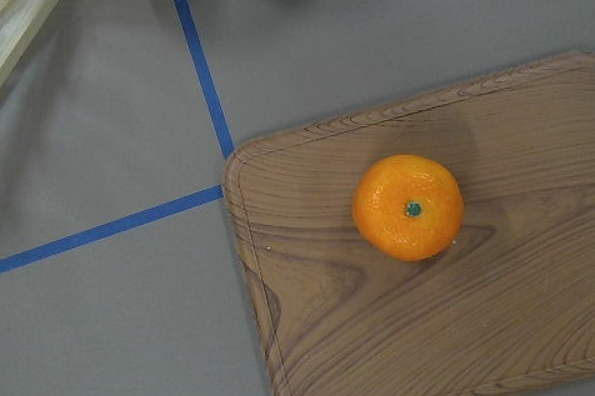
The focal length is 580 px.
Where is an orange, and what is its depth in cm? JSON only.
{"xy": [406, 198], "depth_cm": 36.5}
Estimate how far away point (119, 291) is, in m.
0.434
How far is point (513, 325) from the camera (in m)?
0.392
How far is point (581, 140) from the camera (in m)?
0.408
